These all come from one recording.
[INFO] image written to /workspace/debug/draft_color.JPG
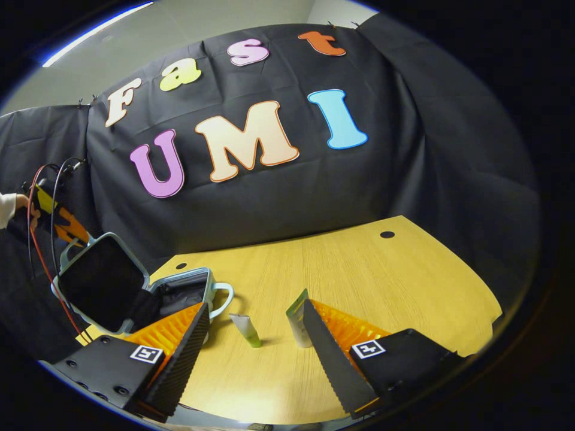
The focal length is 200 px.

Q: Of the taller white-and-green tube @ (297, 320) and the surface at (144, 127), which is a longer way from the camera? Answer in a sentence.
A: Between the taller white-and-green tube @ (297, 320) and the surface at (144, 127), the one lying at greater depth is the surface at (144, 127).
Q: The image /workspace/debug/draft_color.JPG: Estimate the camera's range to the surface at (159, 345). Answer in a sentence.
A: The surface at (159, 345) lies at roughly 63 millimeters from the camera.
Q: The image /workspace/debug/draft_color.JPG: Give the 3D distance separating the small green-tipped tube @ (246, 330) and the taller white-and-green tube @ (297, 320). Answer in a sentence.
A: The distance from the small green-tipped tube @ (246, 330) to the taller white-and-green tube @ (297, 320) is 105 millimeters.
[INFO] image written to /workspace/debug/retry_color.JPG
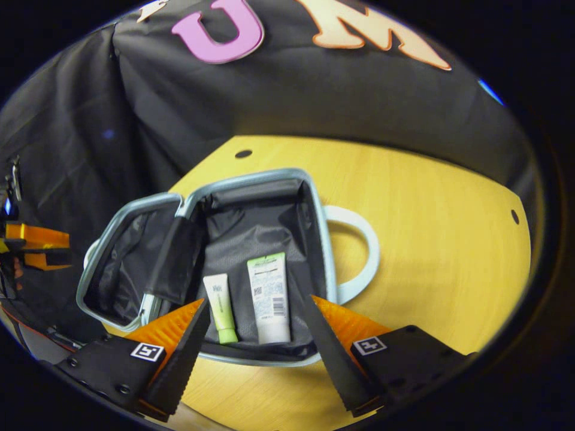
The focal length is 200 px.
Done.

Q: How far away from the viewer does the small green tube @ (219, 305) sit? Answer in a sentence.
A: The z-distance from the camera to the small green tube @ (219, 305) is 222 millimeters.
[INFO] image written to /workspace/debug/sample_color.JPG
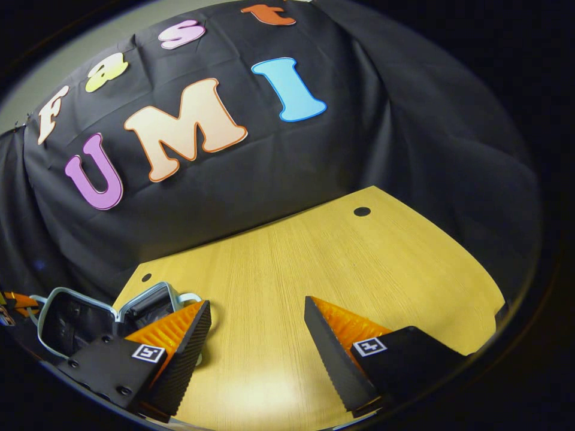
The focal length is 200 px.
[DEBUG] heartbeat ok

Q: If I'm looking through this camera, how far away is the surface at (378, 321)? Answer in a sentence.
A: The distance from the camera to the surface at (378, 321) is 281 millimeters.
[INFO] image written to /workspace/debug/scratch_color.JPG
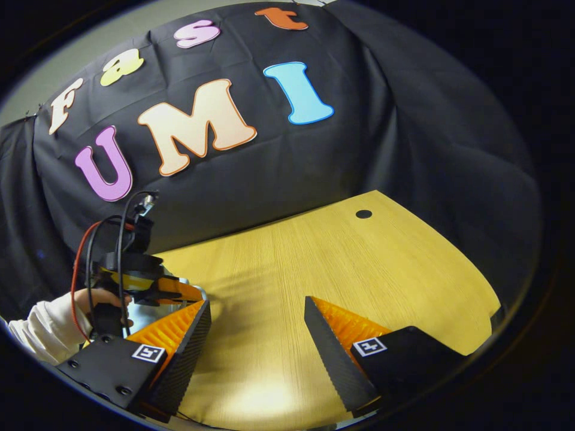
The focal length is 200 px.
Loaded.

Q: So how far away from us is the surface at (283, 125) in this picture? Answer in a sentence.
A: In this image, the depth of the surface at (283, 125) is roughly 564 millimeters.
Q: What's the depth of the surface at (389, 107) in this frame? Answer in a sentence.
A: From where the picture was taken, the surface at (389, 107) is about 589 millimeters away.
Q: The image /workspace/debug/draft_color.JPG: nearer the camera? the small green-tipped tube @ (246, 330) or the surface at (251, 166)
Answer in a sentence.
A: Of the small green-tipped tube @ (246, 330) and the surface at (251, 166), the lower depth value goes to the small green-tipped tube @ (246, 330).
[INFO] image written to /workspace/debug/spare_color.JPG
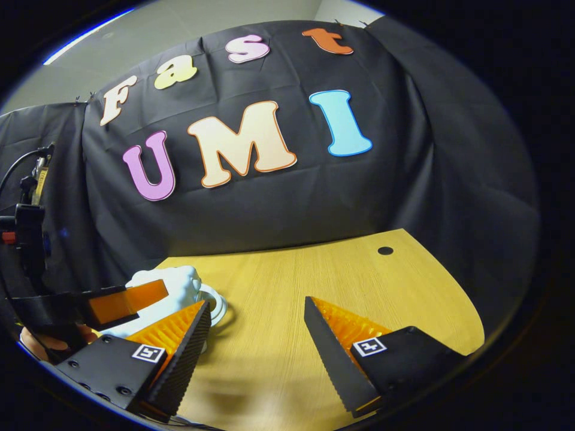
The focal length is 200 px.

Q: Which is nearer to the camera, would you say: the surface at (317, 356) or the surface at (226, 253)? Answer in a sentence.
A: Of the surface at (317, 356) and the surface at (226, 253), the lower depth value goes to the surface at (317, 356).
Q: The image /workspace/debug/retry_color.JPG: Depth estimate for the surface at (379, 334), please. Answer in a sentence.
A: The surface at (379, 334) sits 79 millimeters from the camera.
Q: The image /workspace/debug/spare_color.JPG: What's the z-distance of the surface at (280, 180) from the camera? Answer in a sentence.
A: The surface at (280, 180) is at a depth of 659 millimeters.
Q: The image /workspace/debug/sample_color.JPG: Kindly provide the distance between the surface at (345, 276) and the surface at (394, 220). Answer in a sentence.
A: distance from the surface at (345, 276) to the surface at (394, 220) is roughly 261 millimeters
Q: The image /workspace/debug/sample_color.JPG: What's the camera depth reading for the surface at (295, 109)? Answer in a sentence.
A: The camera's distance to the surface at (295, 109) comes out to 531 millimeters.
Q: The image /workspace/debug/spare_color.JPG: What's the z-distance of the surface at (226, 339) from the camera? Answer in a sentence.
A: The surface at (226, 339) sits 343 millimeters from the camera.
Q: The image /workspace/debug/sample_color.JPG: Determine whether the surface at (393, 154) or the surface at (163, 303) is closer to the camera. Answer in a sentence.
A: Comparing the surface at (393, 154) and the surface at (163, 303), the smaller distance from the camera belongs to the surface at (163, 303).
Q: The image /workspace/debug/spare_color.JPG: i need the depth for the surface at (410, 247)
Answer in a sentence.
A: The surface at (410, 247) sits 569 millimeters from the camera.
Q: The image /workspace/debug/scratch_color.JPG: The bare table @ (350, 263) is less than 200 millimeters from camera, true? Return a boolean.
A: False
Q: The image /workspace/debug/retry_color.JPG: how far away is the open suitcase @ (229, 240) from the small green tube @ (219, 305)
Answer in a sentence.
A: Going straight from the small green tube @ (219, 305) to the open suitcase @ (229, 240) covers 130 millimeters.
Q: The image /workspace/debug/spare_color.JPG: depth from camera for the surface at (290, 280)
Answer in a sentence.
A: The camera's distance to the surface at (290, 280) comes out to 552 millimeters.
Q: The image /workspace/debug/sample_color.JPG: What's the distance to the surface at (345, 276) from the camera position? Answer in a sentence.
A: The camera's distance to the surface at (345, 276) comes out to 411 millimeters.
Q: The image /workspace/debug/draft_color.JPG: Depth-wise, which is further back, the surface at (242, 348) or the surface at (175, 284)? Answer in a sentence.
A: As for the surface at (242, 348) and the surface at (175, 284), the farther away is the surface at (175, 284).
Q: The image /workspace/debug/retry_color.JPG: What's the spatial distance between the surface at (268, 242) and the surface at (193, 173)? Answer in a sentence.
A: The straight-line distance between the surface at (268, 242) and the surface at (193, 173) is 413 millimeters.
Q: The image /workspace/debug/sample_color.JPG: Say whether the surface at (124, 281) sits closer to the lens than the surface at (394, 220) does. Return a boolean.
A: False
